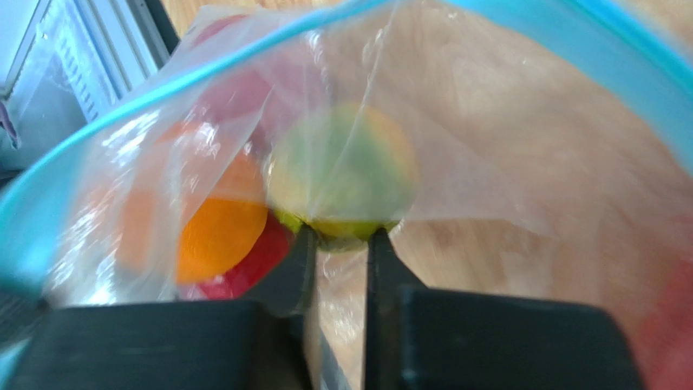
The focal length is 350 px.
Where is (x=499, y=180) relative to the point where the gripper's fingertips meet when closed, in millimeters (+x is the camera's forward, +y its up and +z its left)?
(35, 24, -84)

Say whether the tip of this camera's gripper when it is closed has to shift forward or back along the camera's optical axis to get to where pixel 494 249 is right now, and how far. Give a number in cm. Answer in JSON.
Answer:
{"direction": "forward", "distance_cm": 4.1}

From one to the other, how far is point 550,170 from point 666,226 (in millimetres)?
51

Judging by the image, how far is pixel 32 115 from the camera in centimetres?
43.8

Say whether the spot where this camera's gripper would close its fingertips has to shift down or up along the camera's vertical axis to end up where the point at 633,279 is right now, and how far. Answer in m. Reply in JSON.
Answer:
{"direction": "down", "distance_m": 0.023}

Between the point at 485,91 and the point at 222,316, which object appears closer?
the point at 222,316

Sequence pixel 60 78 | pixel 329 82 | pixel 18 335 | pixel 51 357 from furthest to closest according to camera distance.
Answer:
pixel 60 78, pixel 329 82, pixel 18 335, pixel 51 357

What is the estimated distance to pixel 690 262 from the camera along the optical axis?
149 millimetres

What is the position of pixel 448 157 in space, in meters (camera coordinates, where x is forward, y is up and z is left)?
(0.195, 0.020, -0.060)

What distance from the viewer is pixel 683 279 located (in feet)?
0.50

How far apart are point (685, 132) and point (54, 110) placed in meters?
0.56

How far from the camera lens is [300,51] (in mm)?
228

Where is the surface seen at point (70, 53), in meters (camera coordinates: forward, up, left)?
(0.372, 0.151, 0.292)

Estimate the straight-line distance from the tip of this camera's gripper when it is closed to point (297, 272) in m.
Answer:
0.06

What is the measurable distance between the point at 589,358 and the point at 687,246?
0.573 ft

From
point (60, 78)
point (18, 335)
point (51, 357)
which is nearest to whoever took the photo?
point (51, 357)

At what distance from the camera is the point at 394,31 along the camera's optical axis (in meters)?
0.20

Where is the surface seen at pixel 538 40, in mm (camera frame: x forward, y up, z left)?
(167, 74, -95)

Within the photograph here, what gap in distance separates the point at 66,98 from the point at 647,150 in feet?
1.68

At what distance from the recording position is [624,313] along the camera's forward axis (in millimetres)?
164

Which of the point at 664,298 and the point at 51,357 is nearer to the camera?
the point at 51,357

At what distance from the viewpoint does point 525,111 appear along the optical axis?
174mm

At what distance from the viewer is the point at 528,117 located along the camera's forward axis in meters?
0.17

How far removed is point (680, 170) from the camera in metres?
0.15

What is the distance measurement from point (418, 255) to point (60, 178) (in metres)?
0.22
